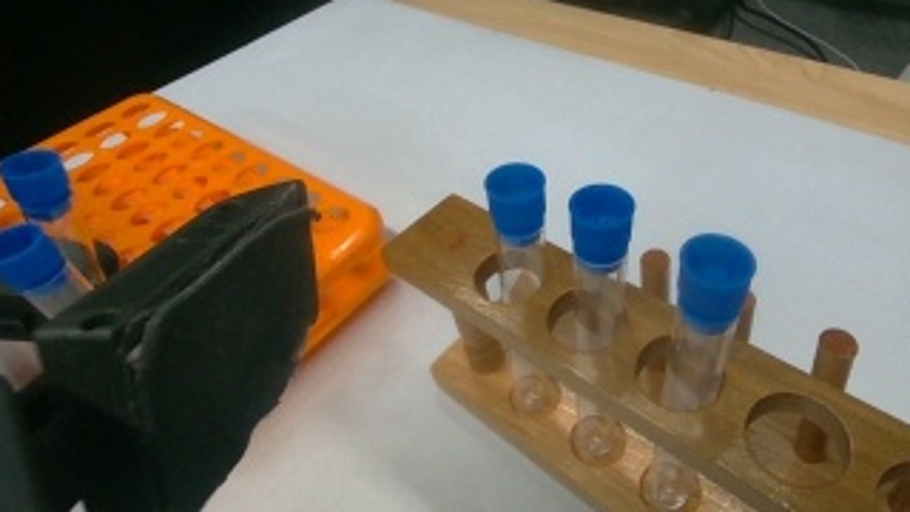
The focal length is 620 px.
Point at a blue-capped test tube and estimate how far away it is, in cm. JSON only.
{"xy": [35, 177], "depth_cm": 18.7}
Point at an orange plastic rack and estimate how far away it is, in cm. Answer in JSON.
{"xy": [154, 163], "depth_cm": 34.1}
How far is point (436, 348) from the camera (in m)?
0.28
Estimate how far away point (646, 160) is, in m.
0.36
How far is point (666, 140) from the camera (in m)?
0.37
